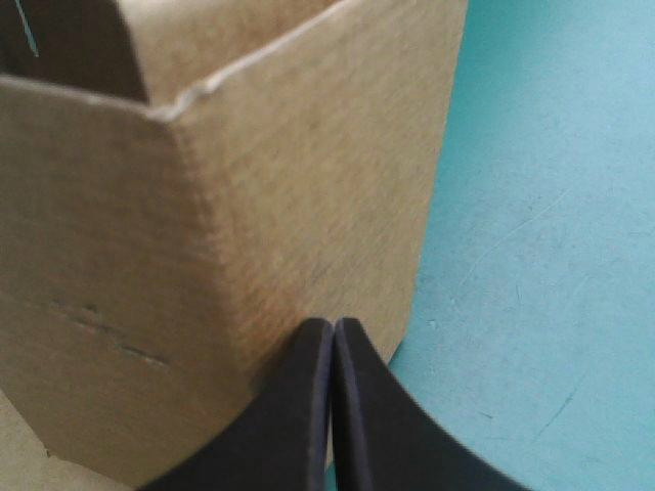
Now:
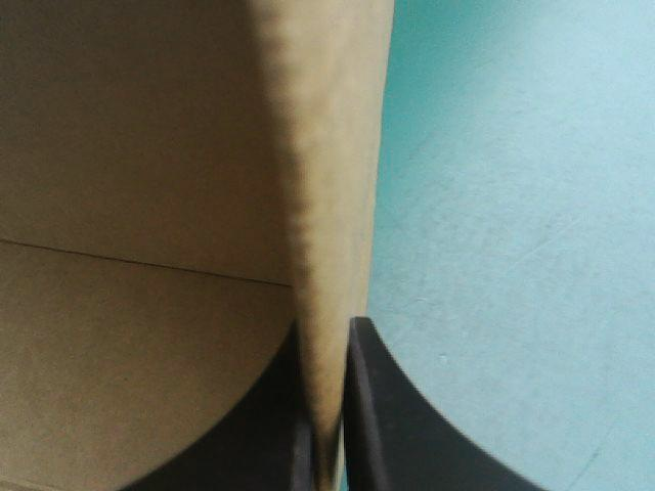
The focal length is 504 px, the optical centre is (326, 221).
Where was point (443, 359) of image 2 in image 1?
[433, 324]
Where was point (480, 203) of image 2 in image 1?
[469, 191]
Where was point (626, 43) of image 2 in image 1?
[610, 41]
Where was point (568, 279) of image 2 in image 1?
[547, 252]
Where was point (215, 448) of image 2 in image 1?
on the gripper
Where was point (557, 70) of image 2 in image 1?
[542, 70]
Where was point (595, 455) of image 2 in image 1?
[568, 400]
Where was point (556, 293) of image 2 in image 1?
[536, 264]
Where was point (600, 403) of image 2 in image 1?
[574, 356]
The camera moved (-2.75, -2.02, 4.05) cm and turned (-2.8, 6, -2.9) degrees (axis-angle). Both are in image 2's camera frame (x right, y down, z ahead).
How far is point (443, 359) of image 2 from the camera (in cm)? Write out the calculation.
Match in image 1: (433, 324)
Lens distortion: small
Corrected for the turn = (433, 324) rotated by (2.8, -6, 2.9) degrees = (374, 301)
Disparity in x = 374 - 443 = -69 px
Pixels from centre = 374 - 326 = 48 px
Depth = (focal length * move right - pixels from centre * move ahead) / disparity = (504 * (-2.75) - 48 * 4.05) / (-69) = (-1386 - 194.4) / (-69) = -1580.4 / (-69) = 22.9 cm
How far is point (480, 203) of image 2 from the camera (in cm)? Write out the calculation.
Match in image 1: (469, 191)
Lens distortion: small
Corrected for the turn = (469, 191) rotated by (2.8, -6, 2.9) degrees = (416, 173)
Disparity in x = 416 - 480 = -64 px
Pixels from centre = 416 - 326 = 90 px
Depth = (focal length * move right - pixels from centre * move ahead) / disparity = (504 * (-2.75) - 90 * 4.05) / (-64) = (-1386 - 364.5) / (-64) = -1750.5 / (-64) = 27.4 cm
